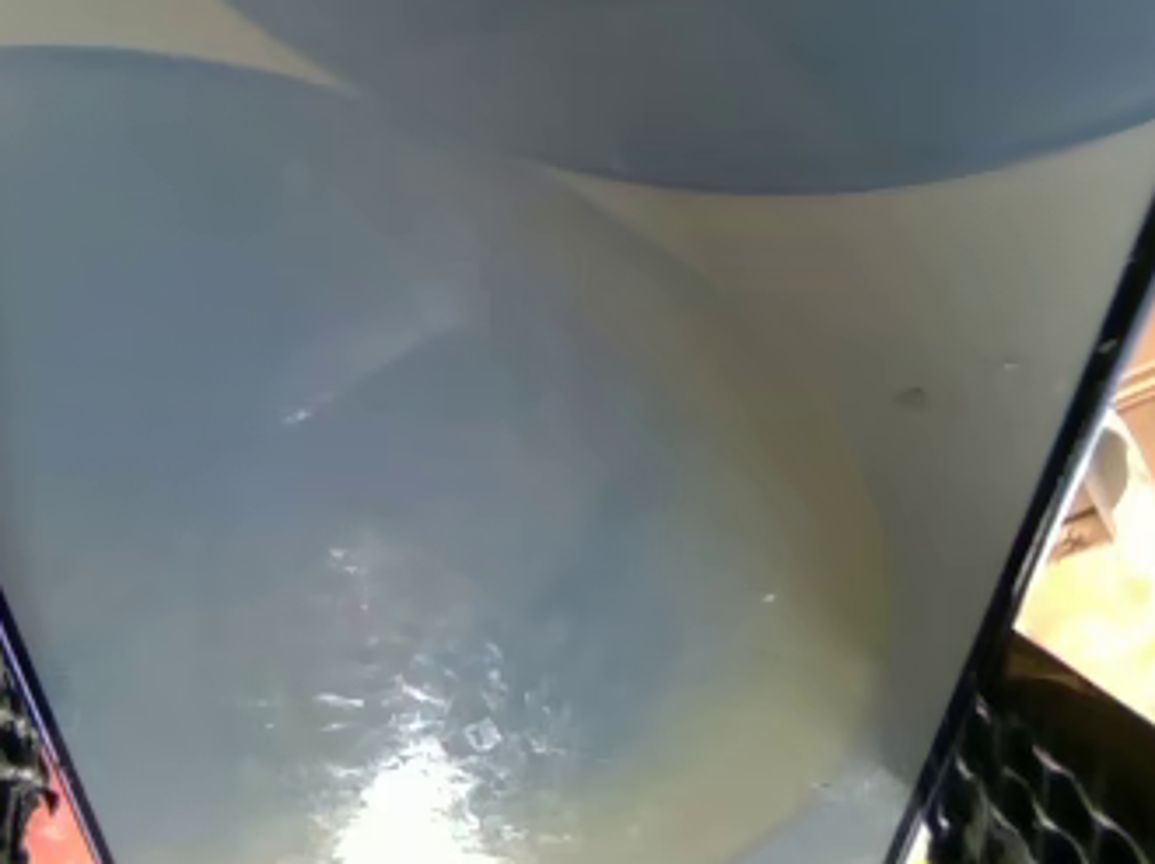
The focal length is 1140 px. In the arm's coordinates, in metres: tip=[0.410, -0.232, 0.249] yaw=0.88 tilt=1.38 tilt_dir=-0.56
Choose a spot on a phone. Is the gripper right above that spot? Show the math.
Phone: at (505, 110)
Spot straight below the gripper: (492, 670)
Gap right in the image ≈ 0.029 m
Gap up in the image ≈ 0.026 m
Image right, in the arm's axes = (cos(yaw), sin(yaw)) = (cos(0.88), sin(0.88)) = (0.637, 0.771)
Image up, in the arm's axes = (-sin(yaw), cos(yaw)) = (-0.771, 0.637)
Move = gap right × image right + gap up × image up = 0.029 × (0.637, 0.771) + 0.026 × (-0.771, 0.637) = (-0.002, 0.039) m
Goal = tip + move = (0.410, -0.232) + (-0.002, 0.039) = (0.408, -0.193) m
Length of the move = √((-0.002)² + 0.039²) = 0.039 m
Lined up (within 0.02 m)? 0.039 ≥ 0.02, so no
